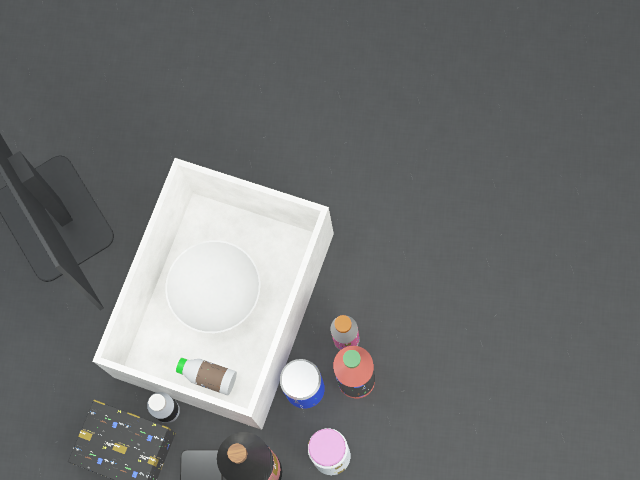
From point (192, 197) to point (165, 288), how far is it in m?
0.211

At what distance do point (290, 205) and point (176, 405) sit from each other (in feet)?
1.396

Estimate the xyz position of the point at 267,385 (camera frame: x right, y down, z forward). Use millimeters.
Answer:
(-93, 259, 2254)

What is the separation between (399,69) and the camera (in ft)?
8.315

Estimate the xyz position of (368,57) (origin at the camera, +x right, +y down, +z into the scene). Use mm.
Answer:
(97, -366, 2546)

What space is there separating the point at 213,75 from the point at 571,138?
28.44 inches

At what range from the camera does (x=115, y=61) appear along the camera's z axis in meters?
2.580

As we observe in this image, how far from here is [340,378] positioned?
221.4 cm

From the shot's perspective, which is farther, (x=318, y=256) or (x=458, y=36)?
(x=458, y=36)

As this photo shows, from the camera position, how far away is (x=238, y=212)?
2.471 metres

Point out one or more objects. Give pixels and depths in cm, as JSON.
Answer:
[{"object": "bottle", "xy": [207, 374], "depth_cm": 233.8}, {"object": "box", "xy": [121, 444], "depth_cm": 228.6}]

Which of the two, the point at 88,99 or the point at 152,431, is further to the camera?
the point at 88,99

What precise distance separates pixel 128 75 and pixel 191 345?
57.7cm

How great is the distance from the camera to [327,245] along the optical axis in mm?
2420

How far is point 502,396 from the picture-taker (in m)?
2.342

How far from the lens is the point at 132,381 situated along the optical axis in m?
2.339

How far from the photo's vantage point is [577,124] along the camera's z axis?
8.131ft
